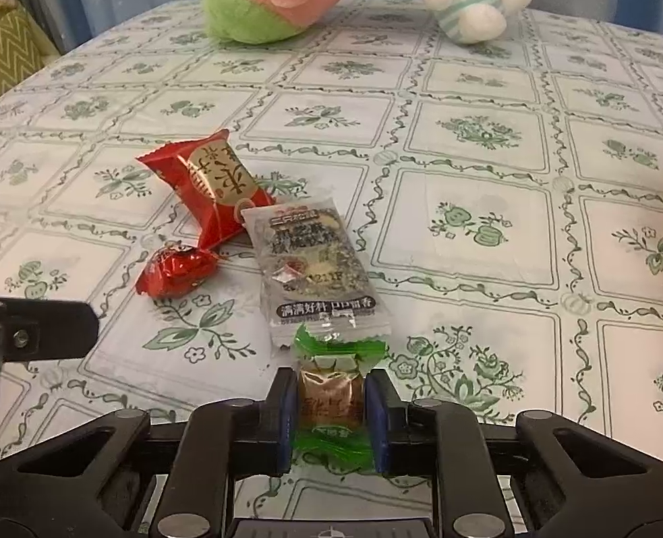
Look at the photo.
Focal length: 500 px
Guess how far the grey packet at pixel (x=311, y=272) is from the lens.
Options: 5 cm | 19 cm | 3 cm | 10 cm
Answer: 19 cm
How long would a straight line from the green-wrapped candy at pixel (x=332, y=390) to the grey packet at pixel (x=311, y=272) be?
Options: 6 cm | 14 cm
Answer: 6 cm
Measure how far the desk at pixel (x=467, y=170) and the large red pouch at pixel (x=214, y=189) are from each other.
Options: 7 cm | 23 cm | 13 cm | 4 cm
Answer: 13 cm
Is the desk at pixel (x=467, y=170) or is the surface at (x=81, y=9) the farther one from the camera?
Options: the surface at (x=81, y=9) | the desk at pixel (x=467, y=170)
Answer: the surface at (x=81, y=9)
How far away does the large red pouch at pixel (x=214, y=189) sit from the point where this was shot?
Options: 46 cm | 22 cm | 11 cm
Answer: 22 cm
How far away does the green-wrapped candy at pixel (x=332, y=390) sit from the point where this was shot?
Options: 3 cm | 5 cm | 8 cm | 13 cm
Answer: 13 cm
